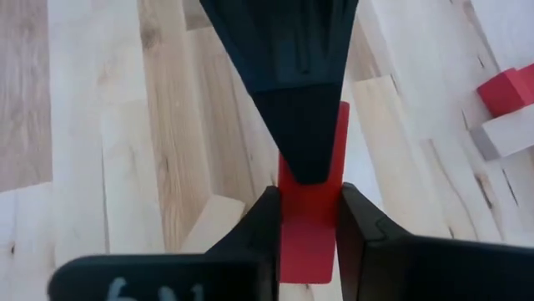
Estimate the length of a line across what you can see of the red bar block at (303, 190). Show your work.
Actual size ≈ 2.1 cm
Edges: (280, 188), (339, 195)
Size in pixels = √((339 − 280)² + (195 − 188)²) = 59 px
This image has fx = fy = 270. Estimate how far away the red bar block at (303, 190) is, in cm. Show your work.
Depth = focal length × actual size ÷ size in pixels = 270 × 2.1 ÷ 59 = 9.6 cm
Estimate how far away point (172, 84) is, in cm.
24.1
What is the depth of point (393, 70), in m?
0.24
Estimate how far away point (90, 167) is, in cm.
22.7
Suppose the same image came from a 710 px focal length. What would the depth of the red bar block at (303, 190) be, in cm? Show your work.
Depth = focal length × actual size ÷ size in pixels = 710 × 2.1 ÷ 59 = 25.3 cm
